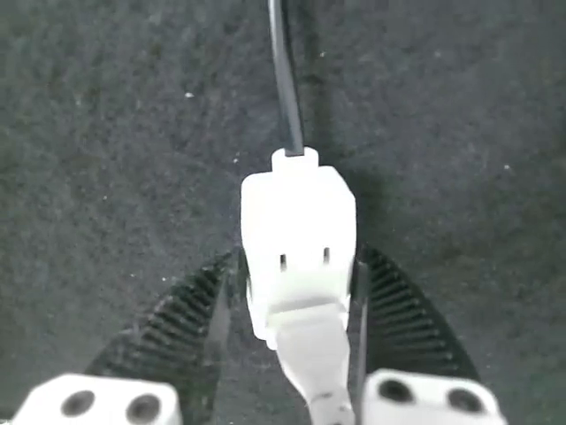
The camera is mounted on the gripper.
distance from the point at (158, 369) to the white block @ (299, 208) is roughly 5.0 cm
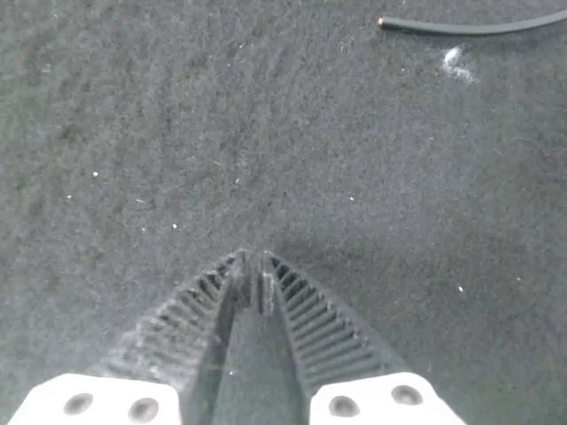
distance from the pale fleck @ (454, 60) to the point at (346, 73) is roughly 3.7 cm
